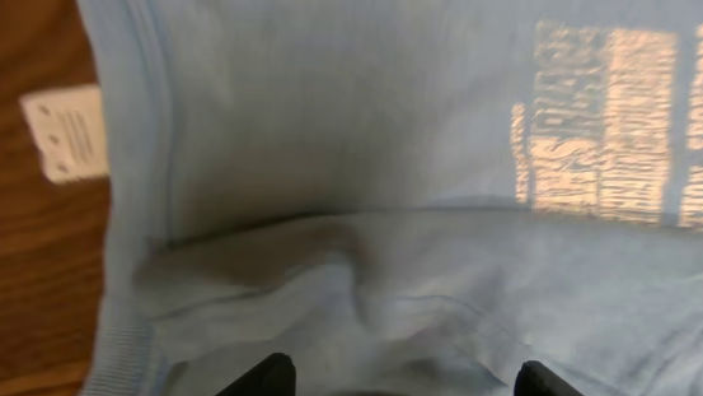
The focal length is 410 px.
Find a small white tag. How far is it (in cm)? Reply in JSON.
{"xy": [66, 131], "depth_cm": 12.7}
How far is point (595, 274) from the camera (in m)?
0.151
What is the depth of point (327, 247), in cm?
14.0
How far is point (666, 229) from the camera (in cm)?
15.1
